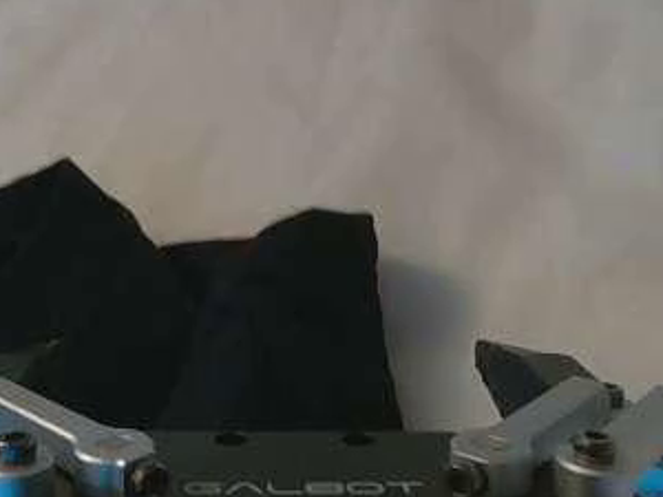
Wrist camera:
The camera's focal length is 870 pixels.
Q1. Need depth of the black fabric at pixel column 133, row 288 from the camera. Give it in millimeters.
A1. 249 millimeters

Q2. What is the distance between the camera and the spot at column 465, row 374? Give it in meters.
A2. 0.226 meters

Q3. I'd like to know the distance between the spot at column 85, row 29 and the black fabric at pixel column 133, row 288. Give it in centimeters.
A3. 20.9 centimeters

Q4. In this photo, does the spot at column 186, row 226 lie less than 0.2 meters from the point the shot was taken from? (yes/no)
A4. No

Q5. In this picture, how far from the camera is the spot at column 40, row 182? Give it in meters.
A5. 0.264 meters

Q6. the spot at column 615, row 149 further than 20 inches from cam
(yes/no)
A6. No

